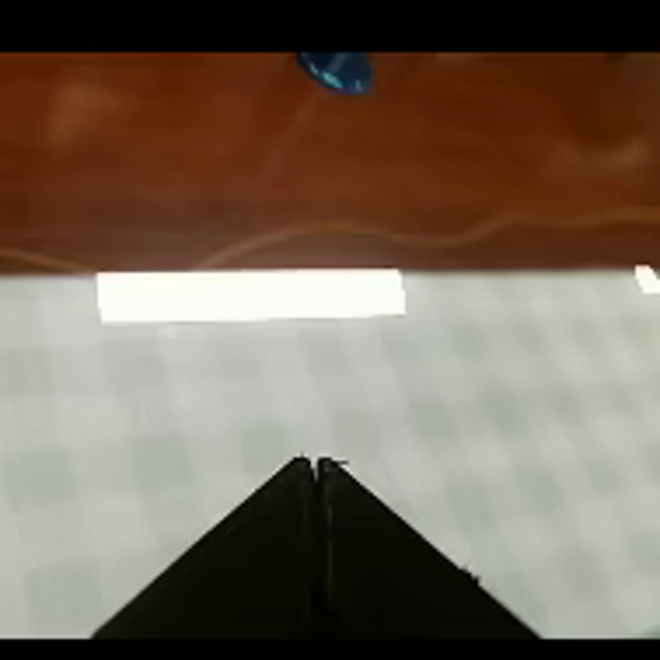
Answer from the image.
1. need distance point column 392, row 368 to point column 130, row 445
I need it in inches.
8.8 inches
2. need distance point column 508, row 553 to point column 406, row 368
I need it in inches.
6.4 inches
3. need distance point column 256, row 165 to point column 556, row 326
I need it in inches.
12.2 inches
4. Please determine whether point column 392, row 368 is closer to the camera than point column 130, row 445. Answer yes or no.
No
